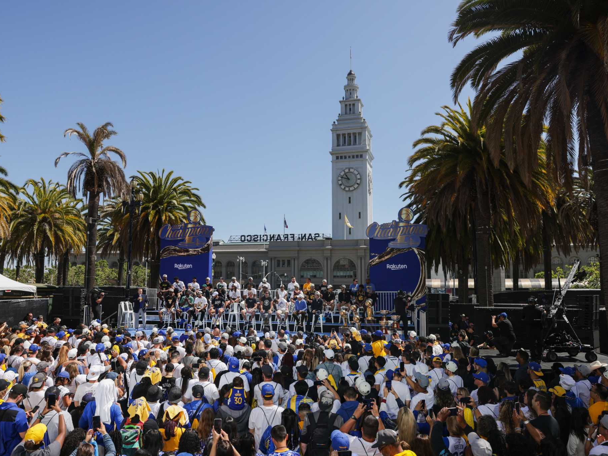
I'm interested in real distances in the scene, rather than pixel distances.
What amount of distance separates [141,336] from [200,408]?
21.1 feet

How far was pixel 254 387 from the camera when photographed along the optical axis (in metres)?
8.51

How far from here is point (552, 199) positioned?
2203cm

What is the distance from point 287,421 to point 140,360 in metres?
3.70

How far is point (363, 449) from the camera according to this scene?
566 centimetres

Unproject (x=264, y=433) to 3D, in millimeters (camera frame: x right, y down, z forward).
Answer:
(-561, 2954, 6831)

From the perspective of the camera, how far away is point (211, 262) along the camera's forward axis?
31302 mm

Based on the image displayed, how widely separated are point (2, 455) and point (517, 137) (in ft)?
44.0

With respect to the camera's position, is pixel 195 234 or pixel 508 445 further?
pixel 195 234

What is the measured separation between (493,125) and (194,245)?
22008 millimetres

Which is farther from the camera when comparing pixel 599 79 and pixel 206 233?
pixel 206 233

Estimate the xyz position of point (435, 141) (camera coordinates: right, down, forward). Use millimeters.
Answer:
(6563, -4342, 23790)

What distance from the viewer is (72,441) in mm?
5814

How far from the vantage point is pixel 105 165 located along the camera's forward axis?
26.6 m

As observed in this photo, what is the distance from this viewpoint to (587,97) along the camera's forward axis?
11631mm

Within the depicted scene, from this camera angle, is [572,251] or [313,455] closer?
[313,455]

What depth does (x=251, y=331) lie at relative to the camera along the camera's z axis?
47.3 ft

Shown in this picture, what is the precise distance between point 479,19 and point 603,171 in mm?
4983

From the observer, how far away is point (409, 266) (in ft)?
91.7

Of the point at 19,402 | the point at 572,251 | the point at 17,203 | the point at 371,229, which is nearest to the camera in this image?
the point at 19,402

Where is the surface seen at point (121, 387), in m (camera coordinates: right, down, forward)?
(-3.28, 2.87, 8.56)

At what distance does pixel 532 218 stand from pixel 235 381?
18.4 metres

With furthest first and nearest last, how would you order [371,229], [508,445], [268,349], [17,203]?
[17,203], [371,229], [268,349], [508,445]
